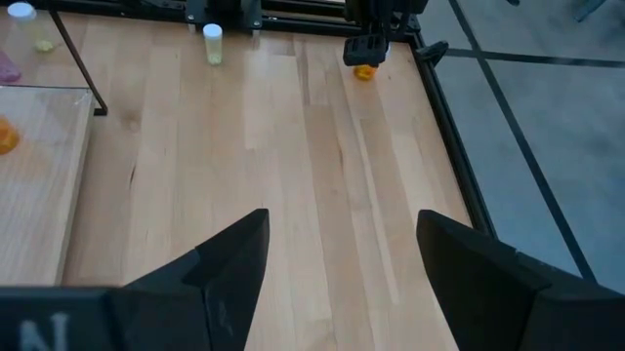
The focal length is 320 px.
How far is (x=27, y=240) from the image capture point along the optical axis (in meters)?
0.309

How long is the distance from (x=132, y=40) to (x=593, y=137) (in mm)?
2676

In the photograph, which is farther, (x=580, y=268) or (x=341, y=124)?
(x=580, y=268)

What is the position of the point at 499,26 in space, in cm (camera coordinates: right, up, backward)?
(145.8, 114.7, -244.9)

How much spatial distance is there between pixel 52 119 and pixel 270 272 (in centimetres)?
31.7

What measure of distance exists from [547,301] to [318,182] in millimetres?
404

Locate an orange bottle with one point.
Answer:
[363,71]

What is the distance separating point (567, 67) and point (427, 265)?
3098 millimetres

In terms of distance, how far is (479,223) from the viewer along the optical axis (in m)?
0.474

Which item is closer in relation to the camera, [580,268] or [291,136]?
[291,136]

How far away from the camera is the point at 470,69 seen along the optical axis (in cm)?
212.7

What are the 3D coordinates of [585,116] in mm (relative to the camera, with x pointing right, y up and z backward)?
(1887, 392, -2166)

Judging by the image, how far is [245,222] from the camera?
0.313ft

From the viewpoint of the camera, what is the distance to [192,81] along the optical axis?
490mm

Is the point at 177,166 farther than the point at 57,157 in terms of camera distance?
Yes

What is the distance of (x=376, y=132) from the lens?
524 mm

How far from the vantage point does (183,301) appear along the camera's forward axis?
0.054 meters

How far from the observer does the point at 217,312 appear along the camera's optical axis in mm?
70
